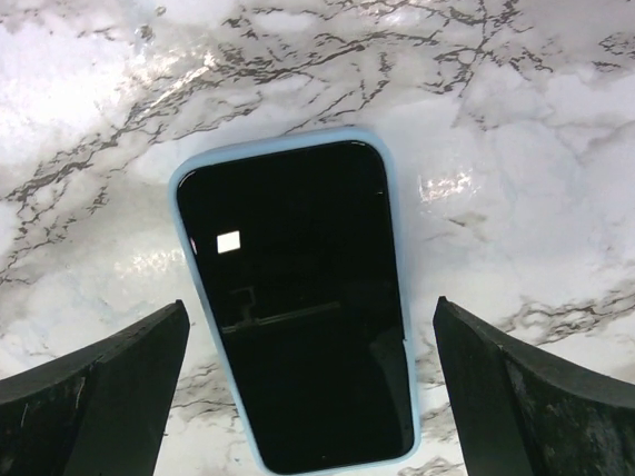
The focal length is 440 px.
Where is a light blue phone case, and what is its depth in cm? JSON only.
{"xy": [281, 144], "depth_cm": 13.8}
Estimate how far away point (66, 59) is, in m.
0.135
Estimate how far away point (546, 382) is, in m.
0.079
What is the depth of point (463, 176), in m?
0.155
